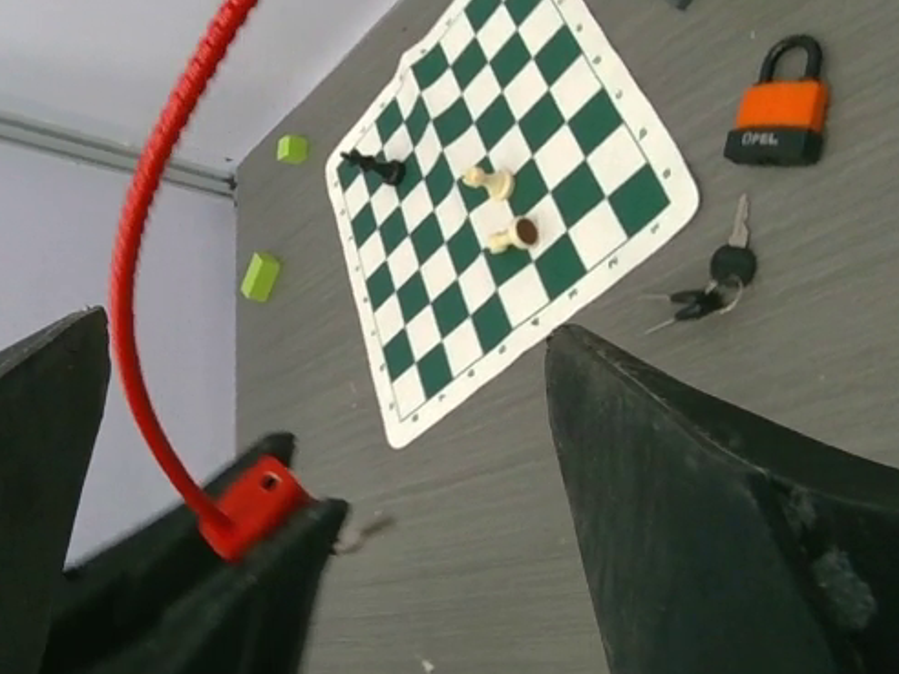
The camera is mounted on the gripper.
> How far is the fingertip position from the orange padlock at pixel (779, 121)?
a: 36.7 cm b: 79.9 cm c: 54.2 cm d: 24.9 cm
a
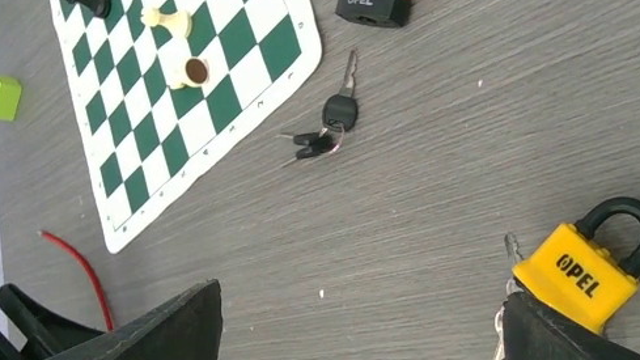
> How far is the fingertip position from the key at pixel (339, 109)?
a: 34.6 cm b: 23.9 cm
b
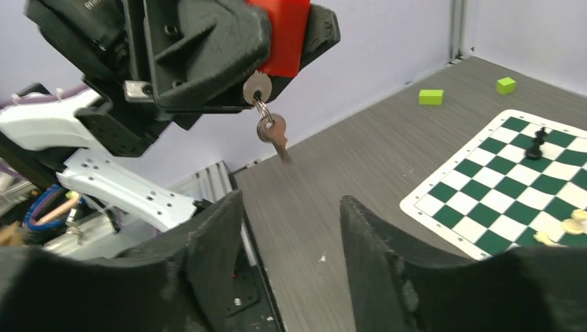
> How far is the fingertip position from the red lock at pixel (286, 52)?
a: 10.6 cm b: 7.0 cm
b
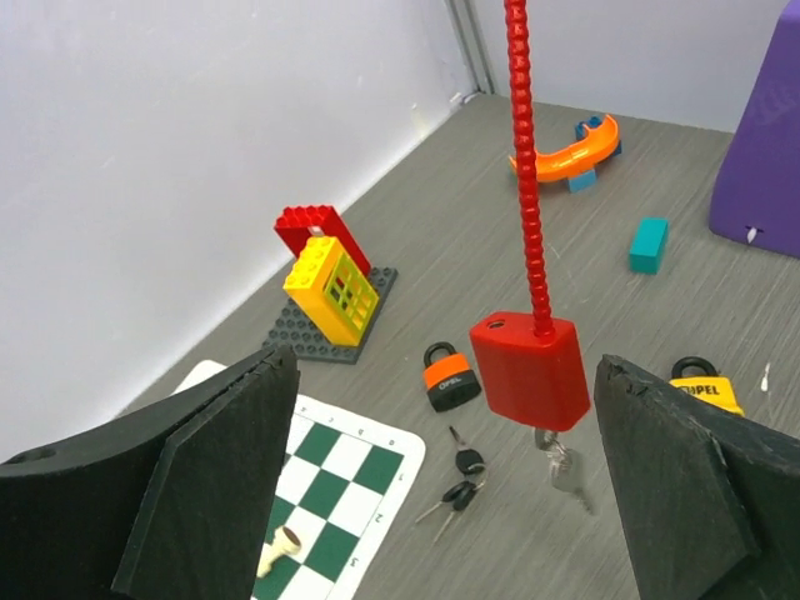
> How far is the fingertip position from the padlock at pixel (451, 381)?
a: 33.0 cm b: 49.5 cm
a
